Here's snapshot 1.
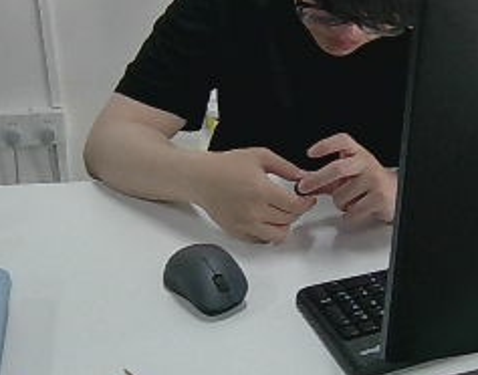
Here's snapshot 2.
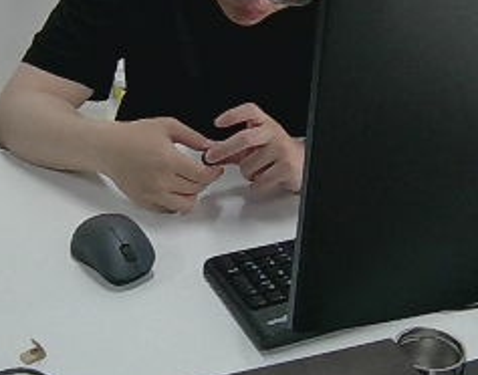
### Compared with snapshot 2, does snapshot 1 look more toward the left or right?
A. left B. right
A

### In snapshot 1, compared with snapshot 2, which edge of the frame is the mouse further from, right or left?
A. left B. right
A

